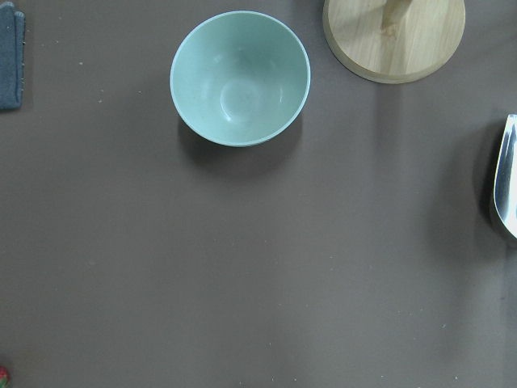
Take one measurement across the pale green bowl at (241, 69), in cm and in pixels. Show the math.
True span ≈ 13.3 cm
Edge pixels: (191, 127), (289, 29)
Apparent span = √((289 - 191)² + (127 - 29)²) = 139 px
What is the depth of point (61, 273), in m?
0.403
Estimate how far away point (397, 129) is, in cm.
39.5
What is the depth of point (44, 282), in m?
0.403
